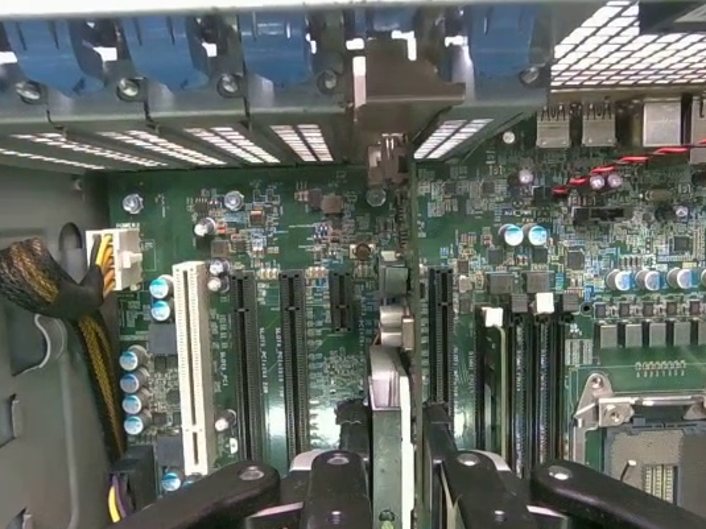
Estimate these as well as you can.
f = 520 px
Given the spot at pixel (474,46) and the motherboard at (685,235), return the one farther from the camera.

the motherboard at (685,235)

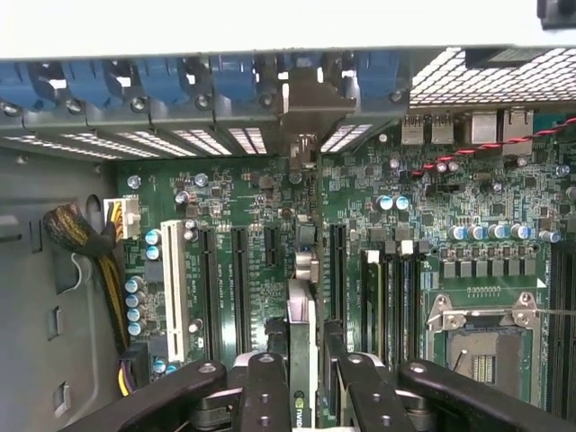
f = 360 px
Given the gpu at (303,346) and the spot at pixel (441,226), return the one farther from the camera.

the spot at pixel (441,226)

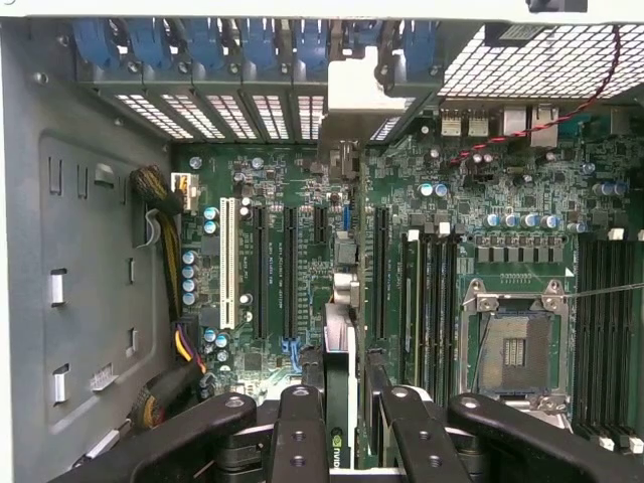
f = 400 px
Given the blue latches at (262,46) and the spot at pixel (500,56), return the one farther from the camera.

the spot at pixel (500,56)

